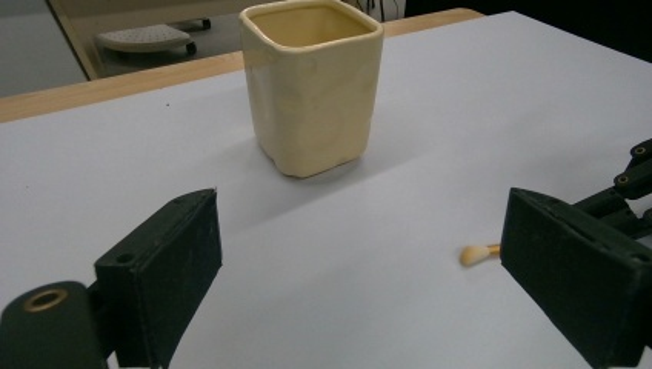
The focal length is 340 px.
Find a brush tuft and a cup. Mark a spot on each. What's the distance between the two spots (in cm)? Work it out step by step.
Brush tuft: at (475, 255), depth: about 22.3 cm
Cup: at (311, 85), depth: about 20.8 cm
Gap across the image: about 15.5 cm
Depth gap = 22.3 - 20.8 = 1.5 cm
Distance = sqrt(gap across the image^2 + depth gap^2) = sqrt(15.5^2 + 1.5^2) = 15.6 cm
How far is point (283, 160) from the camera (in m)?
0.256
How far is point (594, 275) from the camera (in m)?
0.065
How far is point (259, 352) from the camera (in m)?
0.178
